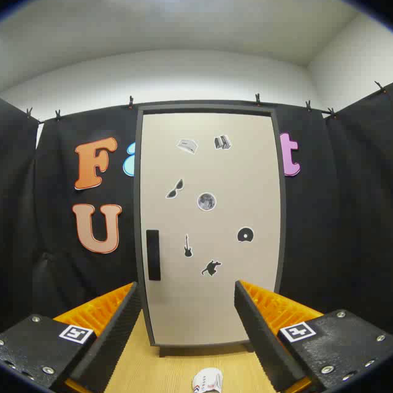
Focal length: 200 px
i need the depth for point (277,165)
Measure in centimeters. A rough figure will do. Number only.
48
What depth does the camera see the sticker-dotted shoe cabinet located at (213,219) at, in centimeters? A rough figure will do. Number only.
47
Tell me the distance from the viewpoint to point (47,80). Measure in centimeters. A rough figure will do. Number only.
108
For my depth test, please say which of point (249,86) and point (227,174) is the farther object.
point (249,86)
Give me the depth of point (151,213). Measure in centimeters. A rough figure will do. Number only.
46
